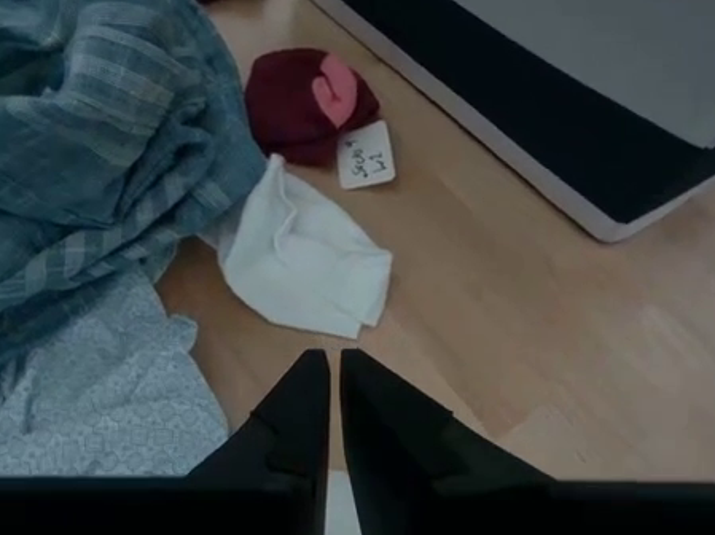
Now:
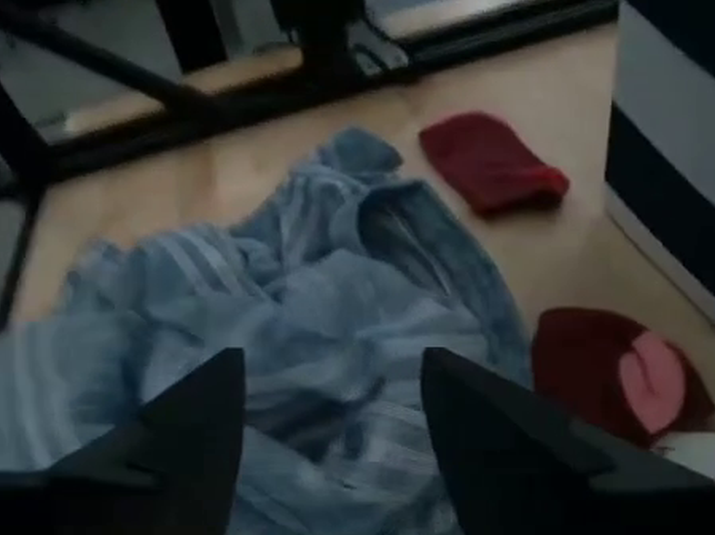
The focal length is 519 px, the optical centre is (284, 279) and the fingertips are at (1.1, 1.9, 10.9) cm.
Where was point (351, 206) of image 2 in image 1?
out of view
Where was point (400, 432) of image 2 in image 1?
[97, 47]
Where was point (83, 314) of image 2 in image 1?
out of view
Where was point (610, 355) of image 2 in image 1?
[306, 79]
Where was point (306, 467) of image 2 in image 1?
[13, 98]
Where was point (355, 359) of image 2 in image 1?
[49, 8]
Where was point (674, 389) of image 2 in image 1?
[351, 94]
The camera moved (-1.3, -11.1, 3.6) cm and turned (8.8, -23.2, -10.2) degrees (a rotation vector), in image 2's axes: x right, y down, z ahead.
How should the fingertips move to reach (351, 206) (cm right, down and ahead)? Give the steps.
In image 1: out of view, so can't triangulate
Estimated depth: about 31.6 cm
Right of the camera = (x - centre x) * depth / focal length = (351 - 284) * 31.6 / 519 = 4.1 cm
Down from the camera = (y - centre y) * depth / focal length = (206 - 279) * 31.6 / 519 = -4.4 cm
Offset = (right, down, depth) - fingertips = (4.1, -4.4, 31.6) - (1.1, 1.9, 10.9) = (3.0, -6.3, 20.7) cm
Between the fingers? no
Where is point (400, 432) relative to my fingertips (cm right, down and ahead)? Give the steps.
In image 1: (97, 47)
Lens distortion: small
Corrected for the turn = (97, 47) rotated by (-8.8, 23.2, 10.2) degrees = (351, 137)
Disparity in y = 137 - 432 = -295 px
Pixels from centre = 137 - 279 = -142 px
Depth = (focal length * move down - pixels from centre * move ahead) / disparity = (519 * (-11.1) - (-142) * 3.6) / (-295) = (-5760.9 - (-511.2)) / (-295) = -5249.7 / (-295) = 17.8 cm
Right of the camera = (x - centre x) * depth / focal length = (400 - 284) * 17.8 / 519 = 4.0 cm
Down from the camera = (y - centre y) * depth / focal length = (432 - 279) * 17.8 / 519 = 5.2 cm
Offset = (right, down, depth) - fingertips = (4.0, 5.2, 17.8) - (1.1, 1.9, 10.9) = (2.9, 3.3, 6.9) cm
Between the fingers? no
